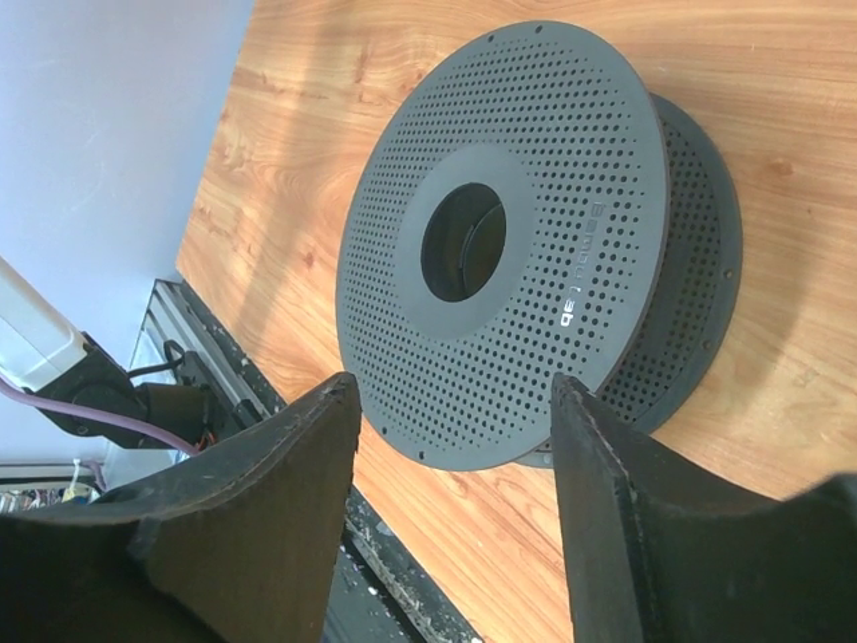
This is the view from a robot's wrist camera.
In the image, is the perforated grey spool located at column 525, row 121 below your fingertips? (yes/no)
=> no
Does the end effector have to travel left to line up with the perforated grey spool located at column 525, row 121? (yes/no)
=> no
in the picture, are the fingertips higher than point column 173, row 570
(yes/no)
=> yes
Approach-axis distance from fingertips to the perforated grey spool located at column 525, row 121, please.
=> 135 millimetres
